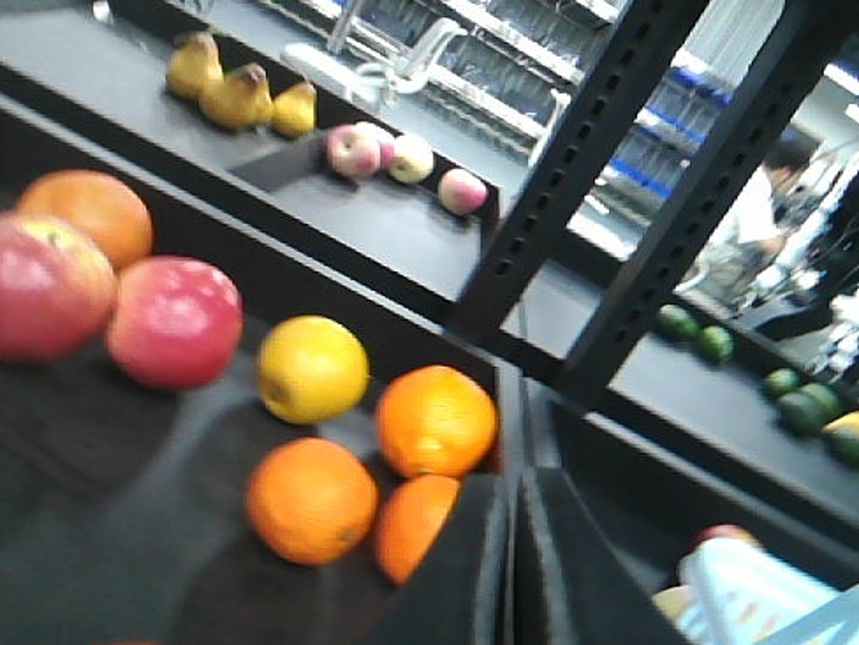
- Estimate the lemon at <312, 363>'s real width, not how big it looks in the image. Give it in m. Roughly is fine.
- The estimated width of the lemon at <312, 363> is 0.08 metres.
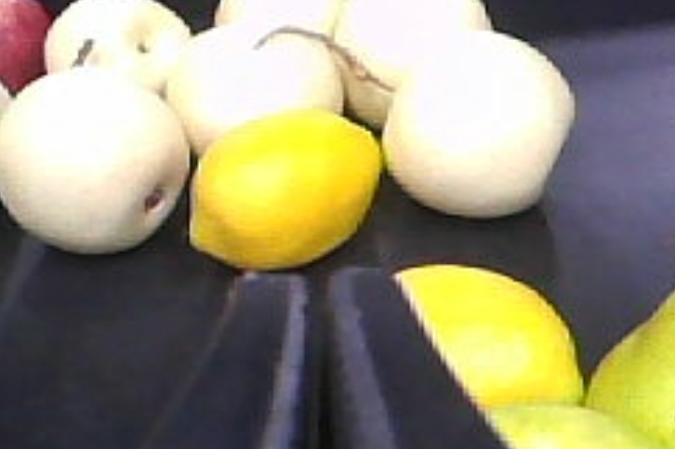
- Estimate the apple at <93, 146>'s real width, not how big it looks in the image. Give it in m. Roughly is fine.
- The estimated width of the apple at <93, 146> is 0.08 metres.
